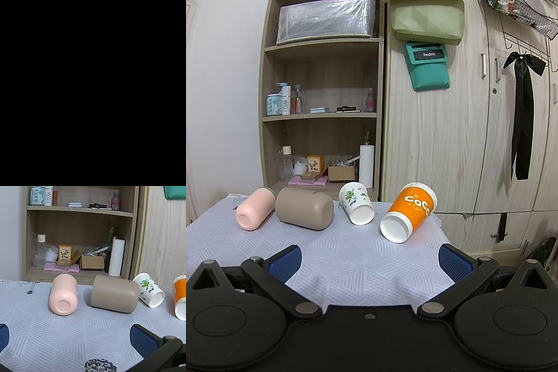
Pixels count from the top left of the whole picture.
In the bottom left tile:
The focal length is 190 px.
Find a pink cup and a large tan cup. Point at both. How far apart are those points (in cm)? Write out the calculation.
Pink cup: at (63, 295), depth ≈ 38.1 cm
Large tan cup: at (113, 294), depth ≈ 40.3 cm
Gap across the image ≈ 10.9 cm
Depth gap = 40.3 − 38.1 = 2.2 cm
Total distance = √(gap across the image² + depth gap²) = √(10.9² + 2.2²) = 11.1 cm
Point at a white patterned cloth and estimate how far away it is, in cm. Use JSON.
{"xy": [54, 335], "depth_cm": 32.9}
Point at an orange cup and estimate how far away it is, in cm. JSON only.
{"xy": [185, 297], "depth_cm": 39.2}
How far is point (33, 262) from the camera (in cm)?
96.9
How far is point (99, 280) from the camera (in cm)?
41.5
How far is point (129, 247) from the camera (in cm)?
81.0
